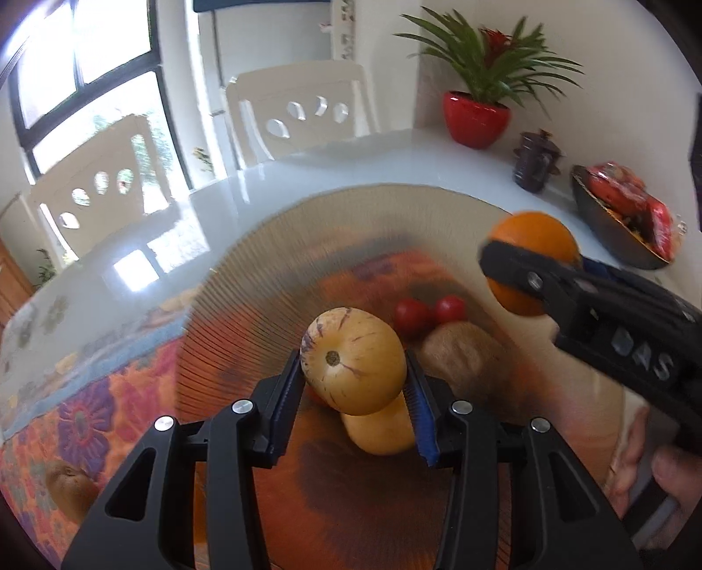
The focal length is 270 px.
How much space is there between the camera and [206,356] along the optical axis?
0.131 metres

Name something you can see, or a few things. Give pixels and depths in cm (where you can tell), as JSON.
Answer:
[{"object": "yellow fruit", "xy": [380, 428], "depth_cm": 12.2}, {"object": "floral cloth", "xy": [88, 417]}]

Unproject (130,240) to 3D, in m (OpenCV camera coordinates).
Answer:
(-0.335, -0.074, 0.306)

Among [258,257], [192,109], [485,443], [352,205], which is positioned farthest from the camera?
[192,109]

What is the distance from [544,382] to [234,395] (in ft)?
0.720

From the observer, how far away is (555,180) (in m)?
0.446

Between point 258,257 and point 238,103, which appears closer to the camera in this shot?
point 258,257

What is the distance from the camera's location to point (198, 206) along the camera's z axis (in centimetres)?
34.8

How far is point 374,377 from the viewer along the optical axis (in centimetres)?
9.1

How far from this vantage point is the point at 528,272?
0.091 meters

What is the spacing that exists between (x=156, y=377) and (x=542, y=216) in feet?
0.939

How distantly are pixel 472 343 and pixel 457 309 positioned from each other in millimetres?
41

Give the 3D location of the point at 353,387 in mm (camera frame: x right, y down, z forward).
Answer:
(1, 34, 91)

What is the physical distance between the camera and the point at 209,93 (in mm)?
645

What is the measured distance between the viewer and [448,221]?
8.67 inches

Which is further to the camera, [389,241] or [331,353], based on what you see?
[389,241]

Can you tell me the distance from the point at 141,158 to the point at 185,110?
3.681 feet

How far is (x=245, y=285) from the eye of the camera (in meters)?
0.170
